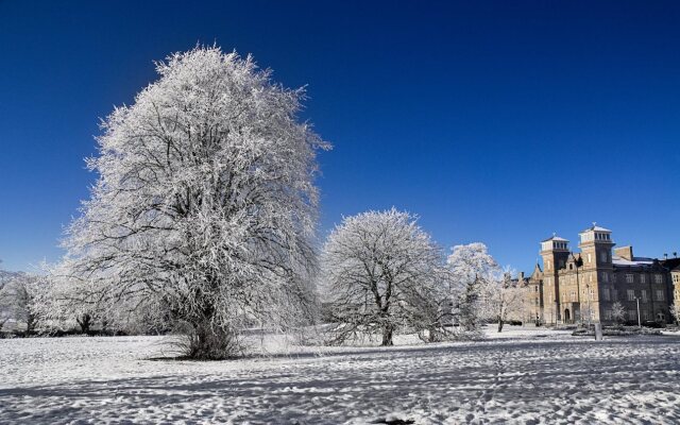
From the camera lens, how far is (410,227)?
3684cm

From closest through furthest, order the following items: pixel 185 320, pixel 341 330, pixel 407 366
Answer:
1. pixel 407 366
2. pixel 185 320
3. pixel 341 330

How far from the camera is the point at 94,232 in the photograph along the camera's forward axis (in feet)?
62.2

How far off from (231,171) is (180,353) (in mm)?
7363

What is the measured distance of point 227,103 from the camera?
2005 centimetres

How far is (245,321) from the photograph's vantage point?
1897 centimetres

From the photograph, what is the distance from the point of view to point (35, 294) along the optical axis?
19078 mm

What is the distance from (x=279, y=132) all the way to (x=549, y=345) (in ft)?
56.5

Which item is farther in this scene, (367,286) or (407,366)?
(367,286)

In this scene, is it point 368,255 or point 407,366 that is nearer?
point 407,366

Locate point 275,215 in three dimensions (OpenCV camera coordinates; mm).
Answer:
(-2277, 94, 19141)

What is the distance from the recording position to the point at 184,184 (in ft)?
62.8

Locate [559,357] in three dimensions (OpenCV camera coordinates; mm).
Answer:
(7397, 4890, 18219)

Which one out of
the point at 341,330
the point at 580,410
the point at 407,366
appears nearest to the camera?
the point at 580,410

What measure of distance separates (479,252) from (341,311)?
3830 cm

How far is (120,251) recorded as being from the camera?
740 inches

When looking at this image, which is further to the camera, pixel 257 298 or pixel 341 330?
pixel 341 330

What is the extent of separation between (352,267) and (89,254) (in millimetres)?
18984

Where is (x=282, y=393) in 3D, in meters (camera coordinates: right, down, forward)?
(-1.15, 3.58, 10.69)

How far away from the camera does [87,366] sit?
17703 millimetres

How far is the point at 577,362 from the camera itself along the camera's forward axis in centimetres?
1599

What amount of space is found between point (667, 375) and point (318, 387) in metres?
7.97

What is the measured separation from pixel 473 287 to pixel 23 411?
43640 millimetres
